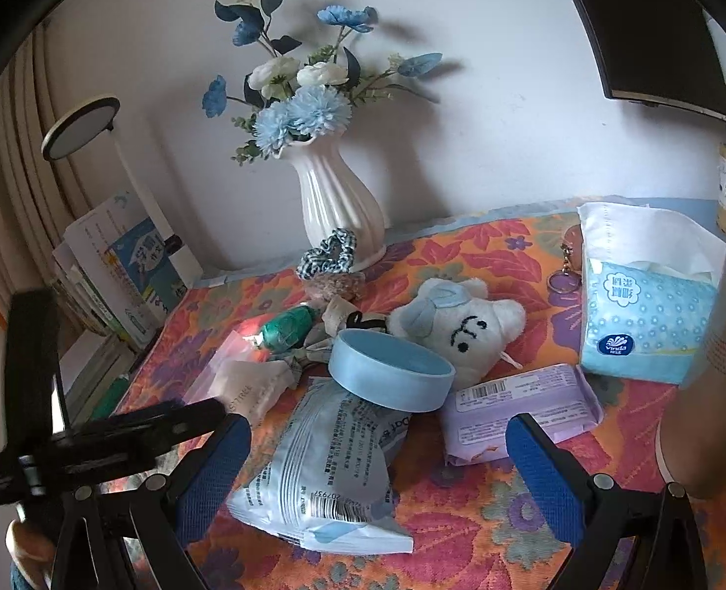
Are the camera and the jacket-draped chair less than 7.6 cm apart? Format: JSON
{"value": null}
Q: distance between the white plush bear at pixel (464, 323) and the spot at pixel (226, 366) (centimetres)? Format: JSON
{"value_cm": 17.7}
Could you check which is nearer to the camera, the spot at pixel (227, 560) or the spot at pixel (458, 247)? Format: JSON
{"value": "spot at pixel (227, 560)"}
Find the blue round lid. Give the pixel, then the depth in centimetres. Format: JSON
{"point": [391, 373], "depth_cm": 13.0}
At what distance from the camera does the spot at pixel (450, 98) appear (centimetres)? Format: JSON
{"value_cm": 32.3}
